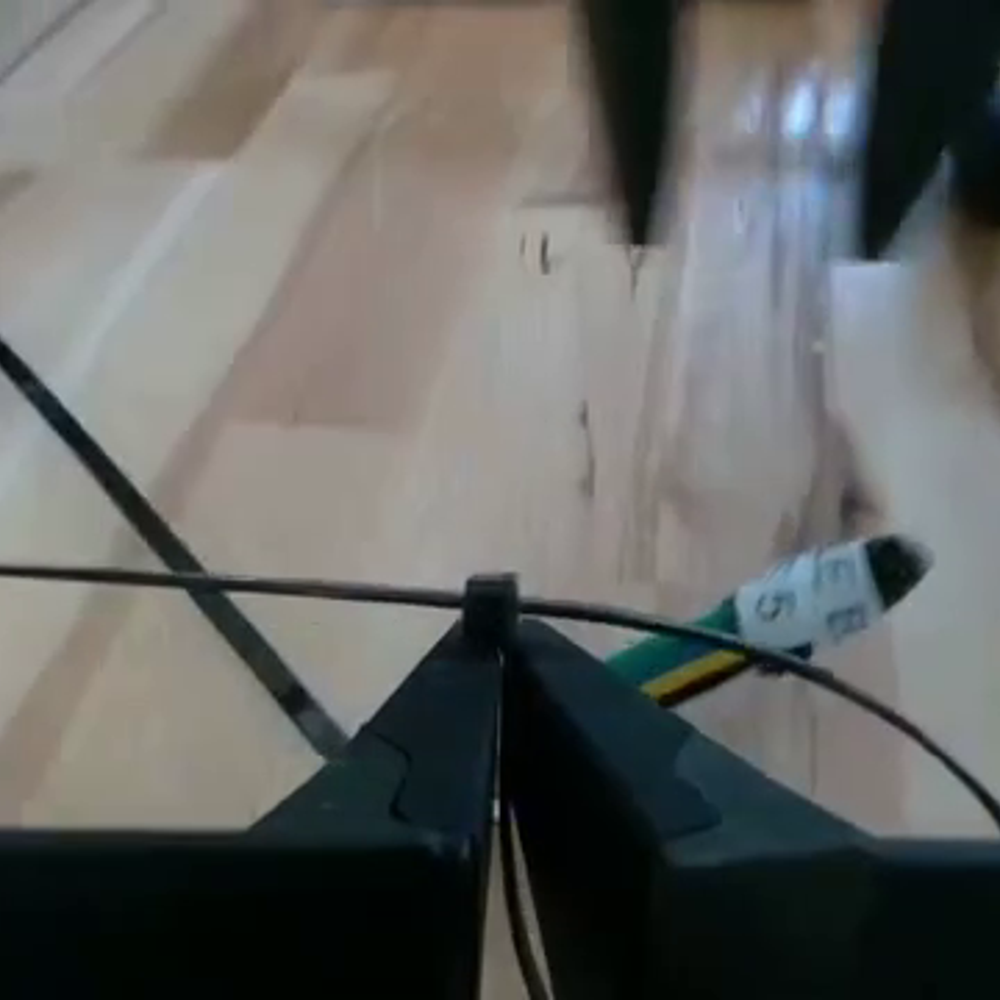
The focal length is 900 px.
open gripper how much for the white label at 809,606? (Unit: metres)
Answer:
0.011 metres
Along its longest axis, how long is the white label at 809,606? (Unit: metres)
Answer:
0.017 metres
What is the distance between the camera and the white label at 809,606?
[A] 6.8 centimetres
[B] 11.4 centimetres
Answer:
B
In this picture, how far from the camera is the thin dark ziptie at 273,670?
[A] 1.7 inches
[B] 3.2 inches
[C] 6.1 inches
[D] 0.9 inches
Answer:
C
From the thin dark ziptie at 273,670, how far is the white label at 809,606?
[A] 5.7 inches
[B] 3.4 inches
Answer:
B
